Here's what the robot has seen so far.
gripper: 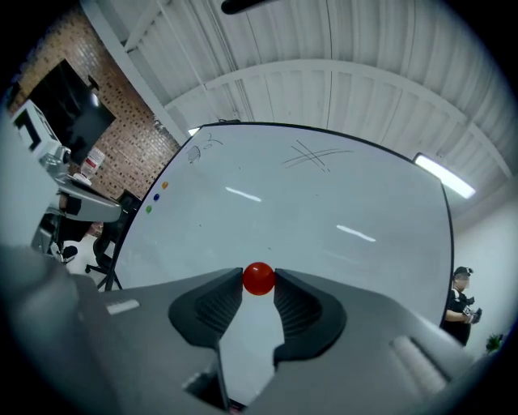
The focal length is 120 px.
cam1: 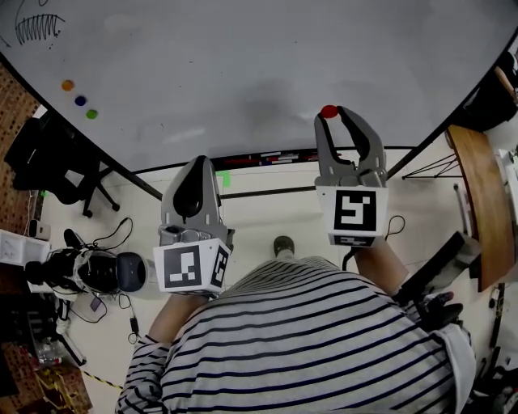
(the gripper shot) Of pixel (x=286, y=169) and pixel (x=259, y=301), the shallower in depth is pixel (x=259, y=301).
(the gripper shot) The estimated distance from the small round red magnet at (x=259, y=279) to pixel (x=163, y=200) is 477 millimetres.
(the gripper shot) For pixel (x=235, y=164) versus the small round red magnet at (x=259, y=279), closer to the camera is the small round red magnet at (x=259, y=279).
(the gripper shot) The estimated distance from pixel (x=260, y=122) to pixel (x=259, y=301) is 625 millimetres.
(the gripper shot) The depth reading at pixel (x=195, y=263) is 268 millimetres.
